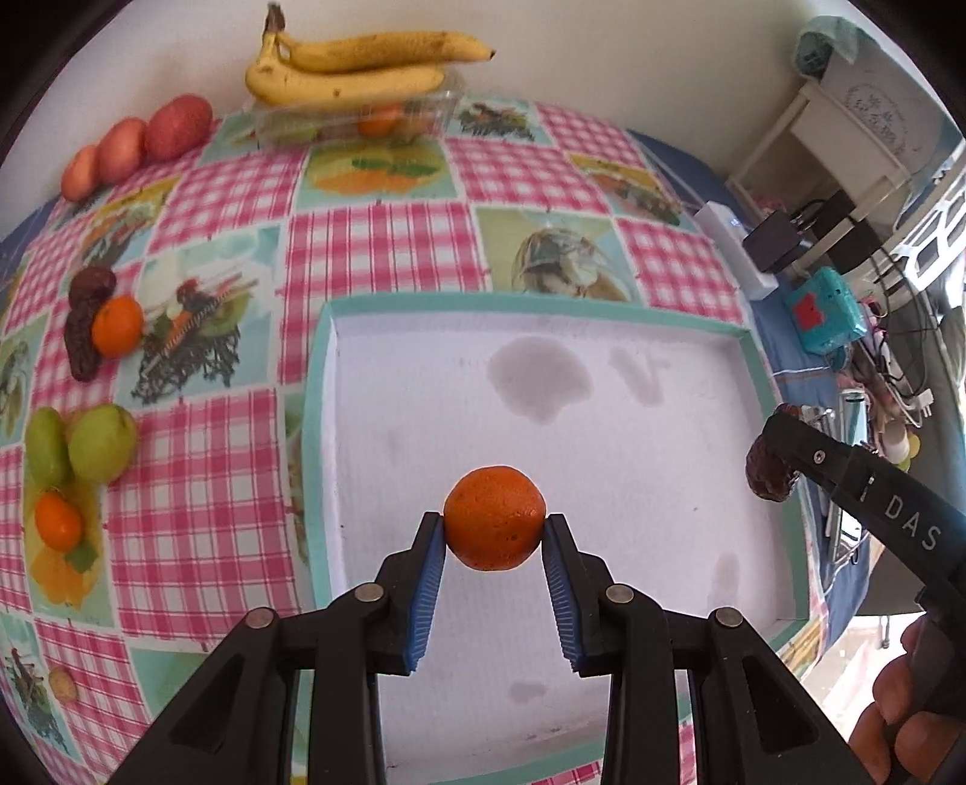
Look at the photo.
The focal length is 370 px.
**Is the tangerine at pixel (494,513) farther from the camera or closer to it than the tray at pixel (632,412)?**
closer

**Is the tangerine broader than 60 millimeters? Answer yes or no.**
no

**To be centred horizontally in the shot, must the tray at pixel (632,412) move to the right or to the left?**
left

